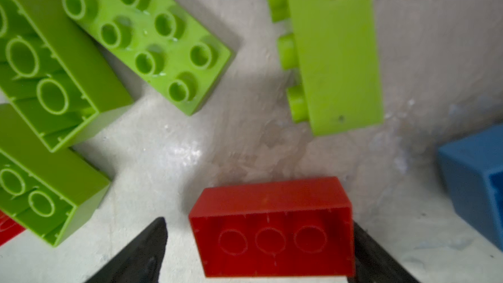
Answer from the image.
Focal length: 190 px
Q1. A horizontal scan of the image sees the blue lego located at [476, 184] before the studs-up green brick located at [115, 3]. At which edge, left or right, does the scan finish? Return JSON.
A1. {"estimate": "left"}

Q2. If the items were numbered upward starting from the bottom of the picture, which of the studs-up green brick located at [115, 3] or the blue lego located at [476, 184] gets the smaller number? Return JSON.
A2. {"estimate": "the blue lego"}

Q3. Which direction would be a mistaken instruction for sliding from the blue lego located at [476, 184] over to the studs-up green brick located at [115, 3] in this image, right or left? Return JSON.
A3. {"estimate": "right"}

Q4. Were the photo printed and hung upside down on a wall, which of the blue lego located at [476, 184] or the red lego located at [274, 229] would be seen nearer the floor? Return JSON.
A4. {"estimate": "the blue lego"}

